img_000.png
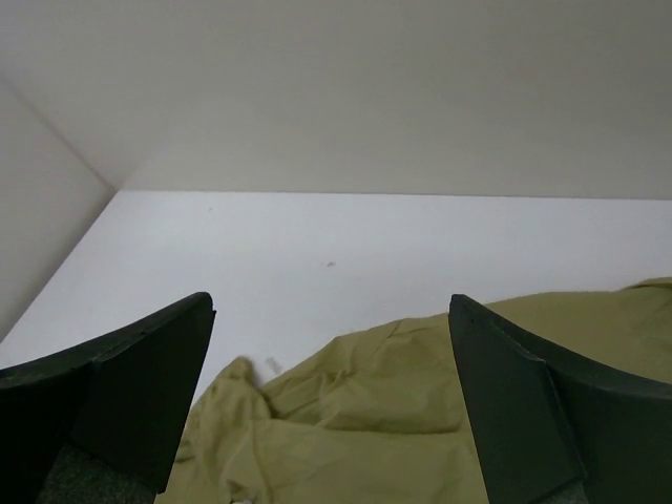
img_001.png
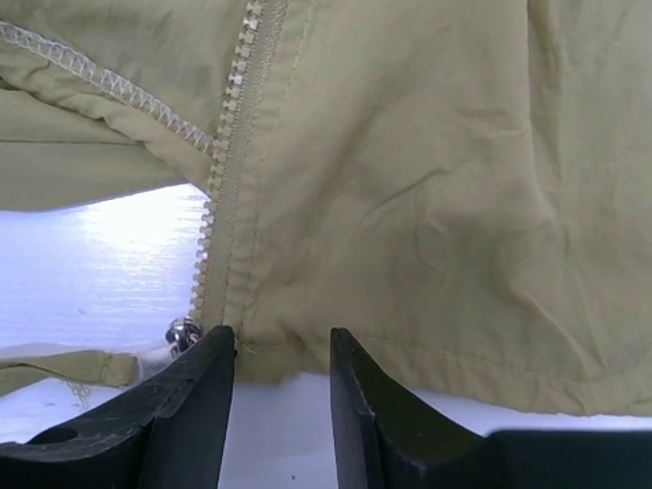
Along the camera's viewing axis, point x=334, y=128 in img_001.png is 14.3 cm out.
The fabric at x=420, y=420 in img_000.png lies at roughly 41.6 cm from the camera.
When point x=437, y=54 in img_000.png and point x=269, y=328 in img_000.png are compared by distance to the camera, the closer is point x=437, y=54 in img_000.png.
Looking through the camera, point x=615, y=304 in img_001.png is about 16.3 cm away.
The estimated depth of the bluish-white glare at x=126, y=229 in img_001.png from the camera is 15.4 cm.
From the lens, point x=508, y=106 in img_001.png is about 14.6 cm away.
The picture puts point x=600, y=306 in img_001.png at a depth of 16.3 cm.
